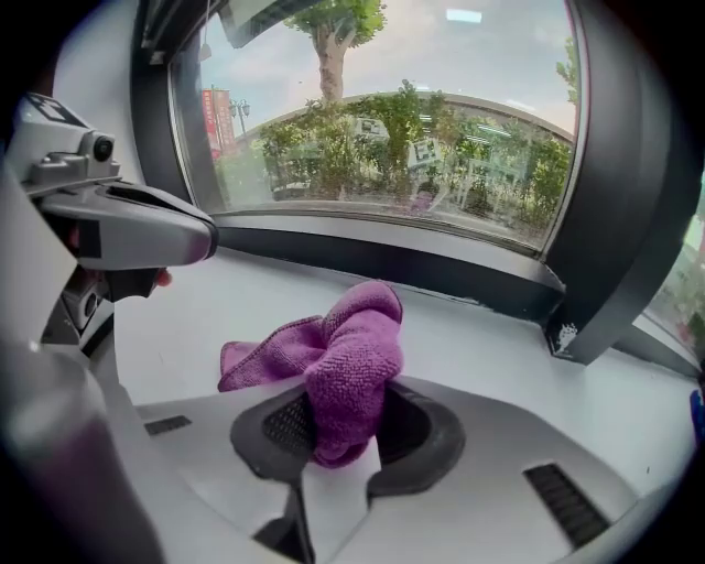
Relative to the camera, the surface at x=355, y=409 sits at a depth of 6.3 cm.
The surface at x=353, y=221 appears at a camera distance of 22.1 cm.
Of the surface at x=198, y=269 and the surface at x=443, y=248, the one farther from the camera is the surface at x=198, y=269.
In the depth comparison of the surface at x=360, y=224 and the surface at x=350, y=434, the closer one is the surface at x=350, y=434.
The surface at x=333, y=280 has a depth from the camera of 20.6 cm.
